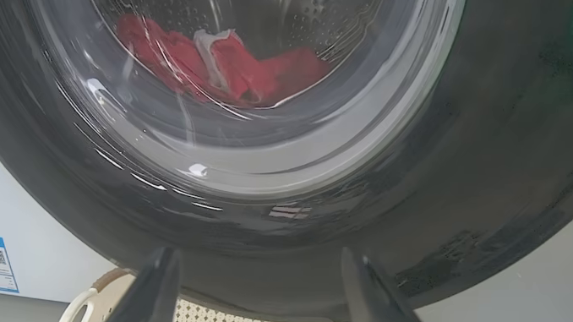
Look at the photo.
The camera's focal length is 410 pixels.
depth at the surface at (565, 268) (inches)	38
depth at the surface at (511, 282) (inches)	34
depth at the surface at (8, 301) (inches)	22
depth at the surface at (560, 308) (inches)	33
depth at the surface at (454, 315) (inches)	29
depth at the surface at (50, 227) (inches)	18
